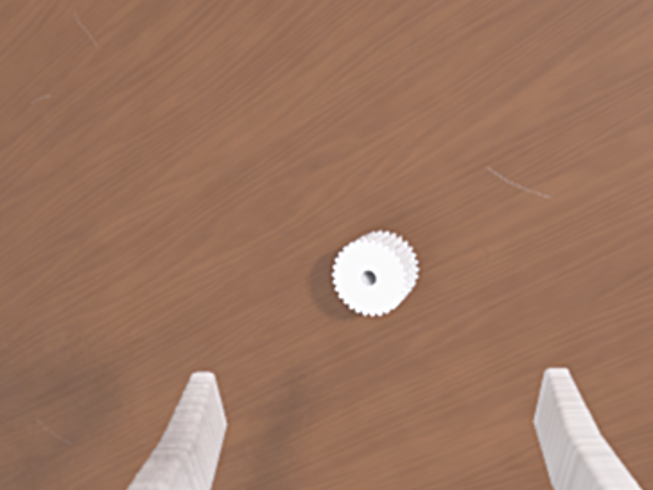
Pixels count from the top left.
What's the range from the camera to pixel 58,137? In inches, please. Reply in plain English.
The camera sees pixel 58,137 at a depth of 12.6 in.

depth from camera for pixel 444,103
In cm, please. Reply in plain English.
Pixel 444,103 lies at roughly 23.4 cm from the camera.

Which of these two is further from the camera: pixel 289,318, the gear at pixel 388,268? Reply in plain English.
Between pixel 289,318 and the gear at pixel 388,268, the greater distance from the camera belongs to pixel 289,318.

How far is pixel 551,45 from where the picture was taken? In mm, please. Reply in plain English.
The estimated depth of pixel 551,45 from the camera is 213 mm.

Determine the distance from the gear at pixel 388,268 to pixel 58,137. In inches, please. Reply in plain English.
The gear at pixel 388,268 and pixel 58,137 are 8.0 in apart.

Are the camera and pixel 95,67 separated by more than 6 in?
Yep

